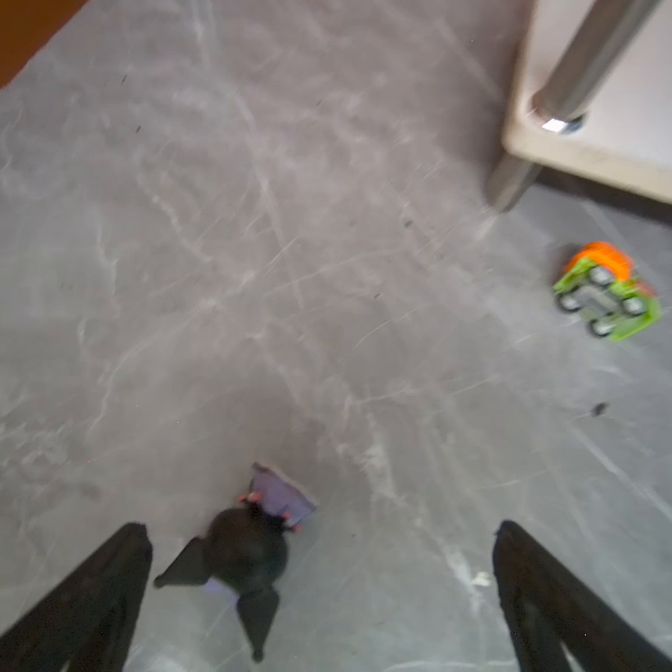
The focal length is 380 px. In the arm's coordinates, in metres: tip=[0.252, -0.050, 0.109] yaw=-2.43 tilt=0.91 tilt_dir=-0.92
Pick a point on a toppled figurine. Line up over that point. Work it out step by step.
Toppled figurine: at (248, 553)
Spot straight below the gripper: (301, 533)
Offset right in the picture ≈ -0.022 m
Offset up in the picture ≈ -0.006 m
Picture right, in the arm's axes = (cos(yaw), sin(yaw)) = (cos(-2.43), sin(-2.43)) = (-0.757, -0.653)
Picture up, in the arm's axes = (-sin(yaw), cos(yaw)) = (0.653, -0.757)
Move = offset right * picture right + offset up * picture up = -0.022 * (-0.757, -0.653) + (-0.006) * (0.653, -0.757) = (0.013, 0.019) m
New position = tip + move = (0.252, -0.050) + (0.013, 0.019) = (0.265, -0.031) m
Distance to move = sqrt(0.013^2 + 0.019^2) = 0.023 m
Lined up already (within 0.02 m)? 0.023 >= 0.02, so no
